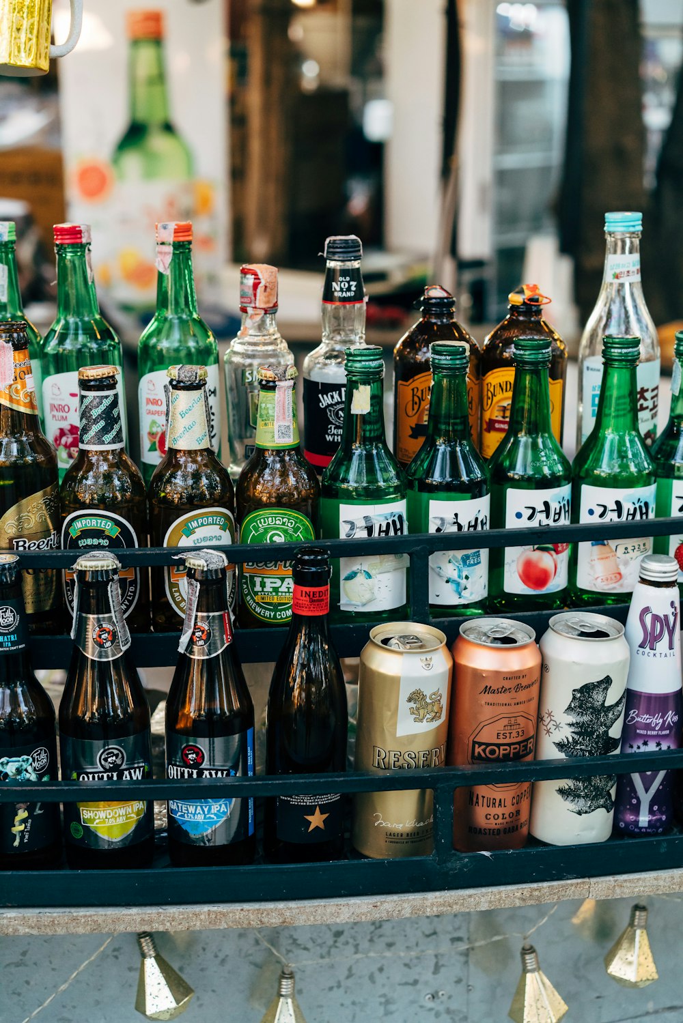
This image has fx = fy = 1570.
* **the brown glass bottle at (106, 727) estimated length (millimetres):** 224
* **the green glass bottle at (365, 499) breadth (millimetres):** 62
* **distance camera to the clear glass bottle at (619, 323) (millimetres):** 1329
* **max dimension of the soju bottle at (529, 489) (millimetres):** 204
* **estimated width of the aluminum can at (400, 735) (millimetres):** 63
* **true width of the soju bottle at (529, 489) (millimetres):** 60
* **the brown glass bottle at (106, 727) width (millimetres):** 63
